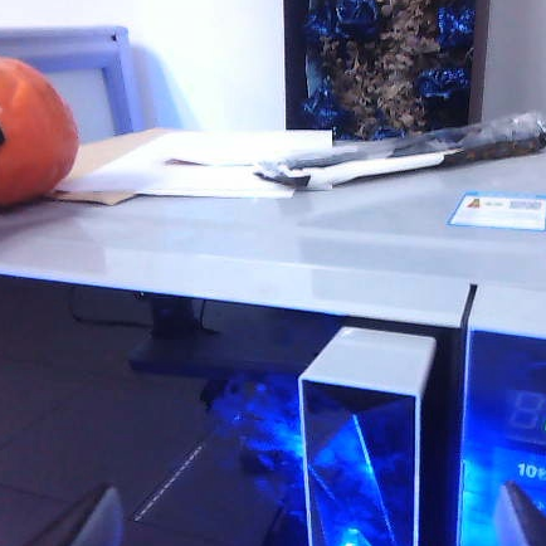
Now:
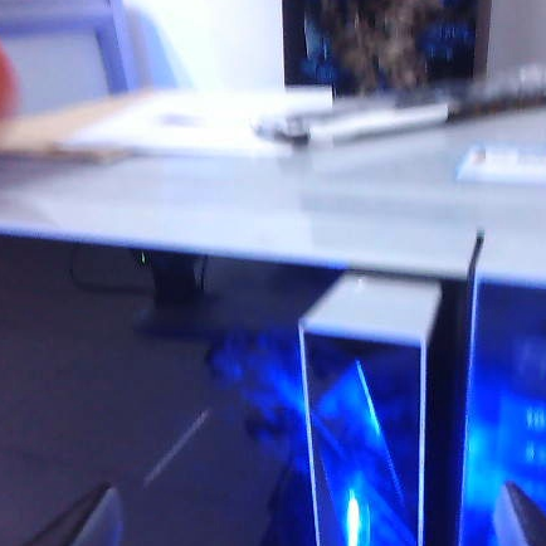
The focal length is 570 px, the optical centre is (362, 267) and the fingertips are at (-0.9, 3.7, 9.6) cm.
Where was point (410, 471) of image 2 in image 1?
[405, 520]
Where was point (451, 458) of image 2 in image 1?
[445, 512]
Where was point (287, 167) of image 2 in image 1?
[287, 210]
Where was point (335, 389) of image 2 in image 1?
[331, 440]
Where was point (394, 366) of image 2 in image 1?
[389, 418]
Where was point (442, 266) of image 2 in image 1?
[436, 317]
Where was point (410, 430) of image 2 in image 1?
[405, 480]
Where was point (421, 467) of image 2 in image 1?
[415, 517]
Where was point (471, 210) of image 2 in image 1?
[464, 260]
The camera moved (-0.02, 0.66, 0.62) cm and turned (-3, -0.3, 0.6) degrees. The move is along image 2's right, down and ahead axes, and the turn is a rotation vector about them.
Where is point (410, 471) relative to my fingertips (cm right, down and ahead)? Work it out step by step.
Same point in image 1: (405, 520)
Lens distortion: small
Corrected for the turn = (405, 520) rotated by (3, 0.3, -0.6) degrees = (409, 485)
Disparity in y = 485 - 471 = 14 px
Pixels from centre = 485 - 267 = 218 px
Depth = (focal length * move down - pixels from centre * move ahead) / disparity = (570 * 0.66 - 218 * 0.62) / 14 = (376.2 - 135.16) / 14 = 241.04 / 14 = 17.2 cm
Right of the camera = (x - centre x) * depth / focal length = (410 - 362) * 17.2 / 570 = 1.4 cm
Down from the camera = (y - centre y) * depth / focal length = (471 - 267) * 17.2 / 570 = 6.2 cm
Offset = (right, down, depth) - fingertips = (1.4, 6.2, 17.2) - (-0.9, 3.7, 9.6) = (2.3, 2.5, 7.6) cm
If I closed now, would that point be between the fingertips? no
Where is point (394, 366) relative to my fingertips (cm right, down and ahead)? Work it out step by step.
Same point in image 1: (389, 418)
Lens distortion: small
Corrected for the turn = (389, 418) rotated by (3, 0.3, -0.6) degrees = (393, 386)
Disparity in y = 386 - 366 = 20 px
Pixels from centre = 386 - 267 = 119 px
Depth = (focal length * move down - pixels from centre * move ahead) / disparity = (570 * 0.66 - 119 * 0.62) / 20 = (376.2 - 73.78) / 20 = 302.42 / 20 = 15.1 cm
Right of the camera = (x - centre x) * depth / focal length = (394 - 362) * 15.1 / 570 = 0.8 cm
Down from the camera = (y - centre y) * depth / focal length = (366 - 267) * 15.1 / 570 = 2.6 cm
Offset = (right, down, depth) - fingertips = (0.8, 2.6, 15.1) - (-0.9, 3.7, 9.6) = (1.7, -1.1, 5.5) cm
If I closed now, would that point be between the fingertips? no
